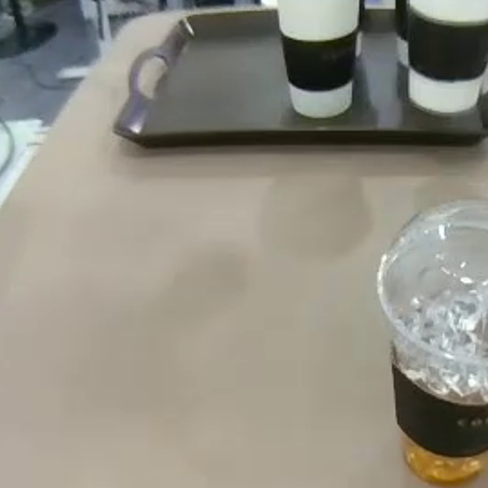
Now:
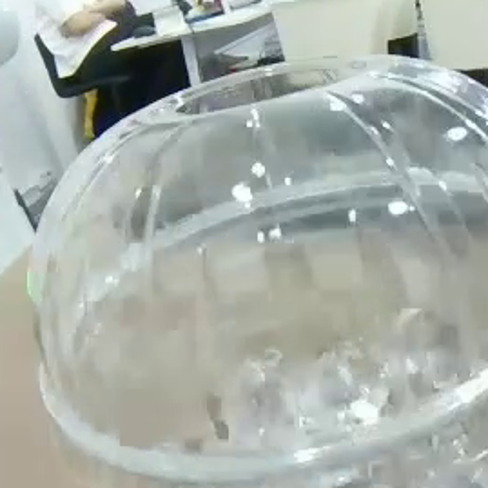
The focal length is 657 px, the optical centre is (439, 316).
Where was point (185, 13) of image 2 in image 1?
out of view
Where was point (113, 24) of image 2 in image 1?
out of view
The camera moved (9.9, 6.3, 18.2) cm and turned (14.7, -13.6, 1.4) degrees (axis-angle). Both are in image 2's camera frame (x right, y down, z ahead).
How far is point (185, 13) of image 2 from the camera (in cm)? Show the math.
Match in image 1: out of view, so can't triangulate
Depth by eye ~ 202.1 cm
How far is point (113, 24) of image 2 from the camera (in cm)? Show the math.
Match in image 1: out of view, so can't triangulate
Depth by eye ~ 223.4 cm
